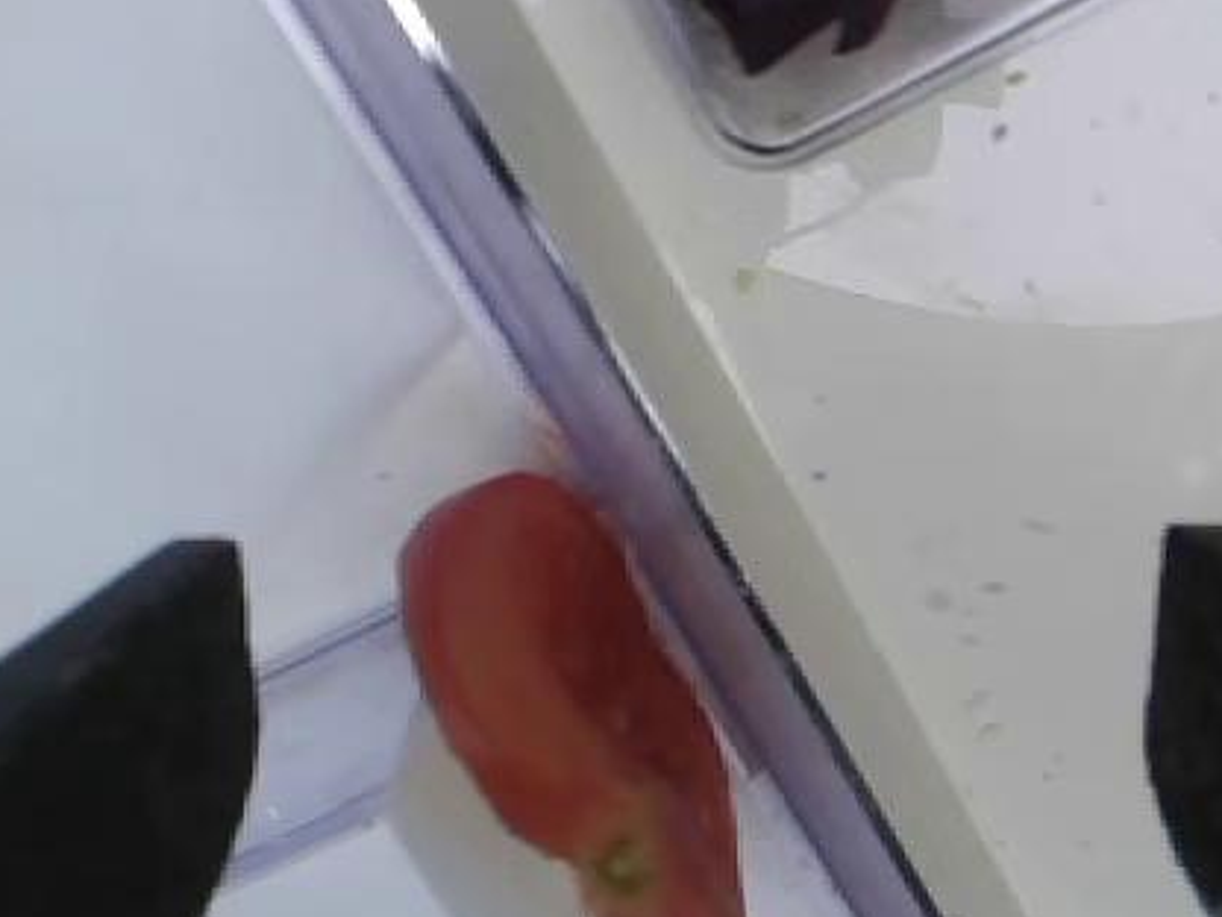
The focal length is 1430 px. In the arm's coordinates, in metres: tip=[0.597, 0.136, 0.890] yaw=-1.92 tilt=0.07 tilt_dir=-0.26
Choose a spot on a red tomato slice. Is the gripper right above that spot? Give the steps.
Red tomato slice: pixel (583, 736)
Spot straight below the gripper: (697, 282)
Error right in the picture ≈ -0.015 m
Error up in the picture ≈ -0.047 m
Picture right, in the arm's axes = (cos(yaw), sin(yaw)) = (cos(-1.92), sin(-1.92)) = (-0.342, -0.940)
Picture up, in the arm's axes = (-sin(yaw), cos(yaw)) = (0.940, -0.342)
Move = error right * picture right + error up * picture up = -0.015 * (-0.342, -0.940) + (-0.047) * (0.940, -0.342) = (-0.039, 0.030) m
Goal = tip + move = (0.597, 0.136) + (-0.039, 0.030) = (0.558, 0.166) m
Distance to move = sqrt((-0.039)^2 + 0.030^2) = 0.049 m
Lined up (within 0.02 m)? 0.049 >= 0.02, so no
